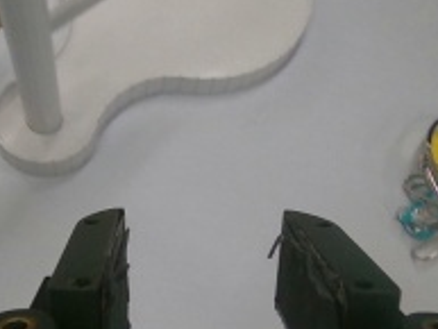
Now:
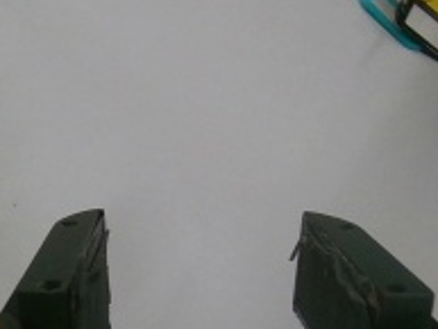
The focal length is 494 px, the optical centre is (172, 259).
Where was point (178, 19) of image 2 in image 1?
[250, 215]
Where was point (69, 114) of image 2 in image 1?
[171, 325]
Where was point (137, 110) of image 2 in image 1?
[222, 312]
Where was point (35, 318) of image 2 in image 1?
on the gripper
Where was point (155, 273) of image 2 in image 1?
out of view
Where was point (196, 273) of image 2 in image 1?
out of view
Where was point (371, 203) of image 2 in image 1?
out of view
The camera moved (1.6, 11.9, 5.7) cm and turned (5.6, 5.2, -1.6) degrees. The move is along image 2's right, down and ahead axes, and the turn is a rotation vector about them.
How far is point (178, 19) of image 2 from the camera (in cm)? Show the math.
Same point in image 1: (250, 215)
Lens distortion: small
Corrected for the turn = (250, 215) rotated by (-5.6, -5.2, 1.6) degrees = (205, 265)
Shift in y = 265 - 19 = 246 px
Pixels from centre = 265 - 259 = 6 px
Depth = (focal length * move down - pixels from centre * move ahead) / shift = (494 * 11.9 - 6 * 5.7) / 246 = (5878.6 - 34.2) / 246 = 5844.4 / 246 = 23.8 cm
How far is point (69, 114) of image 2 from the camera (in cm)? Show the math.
Same point in image 1: (171, 325)
Lens distortion: small
Corrected for the turn = (171, 325) rotated by (-5.6, -5.2, 1.6) degrees = (123, 375)
Shift in y = 375 - 114 = 261 px
Pixels from centre = 375 - 259 = 116 px
Depth = (focal length * move down - pixels from centre * move ahead) / shift = (494 * 11.9 - 116 * 5.7) / 261 = (5878.6 - 661.2) / 261 = 5217.4 / 261 = 20.0 cm
